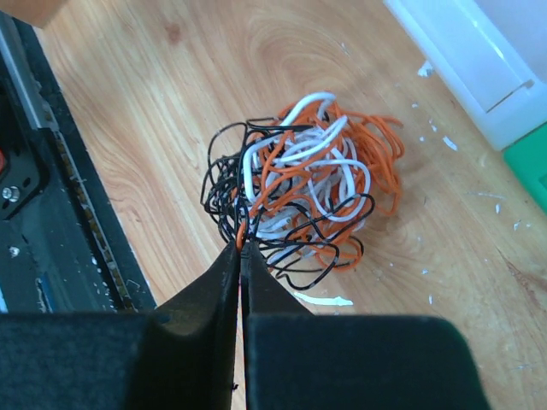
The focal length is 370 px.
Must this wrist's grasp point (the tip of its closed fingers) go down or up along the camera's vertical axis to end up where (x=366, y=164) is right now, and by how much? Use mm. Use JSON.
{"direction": "up", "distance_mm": 39}

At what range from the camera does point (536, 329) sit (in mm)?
171

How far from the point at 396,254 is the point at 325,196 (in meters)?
0.06

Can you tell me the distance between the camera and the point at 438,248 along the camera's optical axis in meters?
0.19

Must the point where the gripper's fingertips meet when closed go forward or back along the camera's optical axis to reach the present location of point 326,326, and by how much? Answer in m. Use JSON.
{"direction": "back", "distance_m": 0.115}

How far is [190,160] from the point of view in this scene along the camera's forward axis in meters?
0.25

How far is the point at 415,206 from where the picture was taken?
0.19m

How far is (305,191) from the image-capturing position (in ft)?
0.53

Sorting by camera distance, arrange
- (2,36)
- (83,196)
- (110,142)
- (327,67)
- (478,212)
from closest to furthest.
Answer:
(478,212)
(327,67)
(110,142)
(83,196)
(2,36)

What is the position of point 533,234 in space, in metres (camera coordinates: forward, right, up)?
(0.172, 0.119, -0.013)

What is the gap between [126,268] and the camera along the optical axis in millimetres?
281

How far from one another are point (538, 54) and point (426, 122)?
0.05 m

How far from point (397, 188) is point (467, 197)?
0.107 feet

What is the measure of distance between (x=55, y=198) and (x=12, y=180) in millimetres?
51

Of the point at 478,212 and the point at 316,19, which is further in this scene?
the point at 316,19

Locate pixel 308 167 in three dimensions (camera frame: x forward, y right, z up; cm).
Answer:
(15.5, 1.5, 1.6)

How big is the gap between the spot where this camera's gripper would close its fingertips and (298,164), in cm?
4.2

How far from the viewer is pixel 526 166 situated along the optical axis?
5.66 inches

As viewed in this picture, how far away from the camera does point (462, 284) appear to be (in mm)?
183

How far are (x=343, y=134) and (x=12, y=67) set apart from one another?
34.2 centimetres

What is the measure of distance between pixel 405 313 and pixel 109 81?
0.877 feet

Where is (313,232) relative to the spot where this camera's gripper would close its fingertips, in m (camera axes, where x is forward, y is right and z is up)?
(0.021, 0.030, 0.006)

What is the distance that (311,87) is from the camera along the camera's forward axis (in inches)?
8.54

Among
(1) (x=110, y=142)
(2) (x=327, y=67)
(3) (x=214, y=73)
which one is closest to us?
(2) (x=327, y=67)

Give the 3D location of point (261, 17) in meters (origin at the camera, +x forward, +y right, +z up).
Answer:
(0.232, -0.007, 0.119)

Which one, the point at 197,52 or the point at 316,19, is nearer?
the point at 316,19

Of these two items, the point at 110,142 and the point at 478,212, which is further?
the point at 110,142
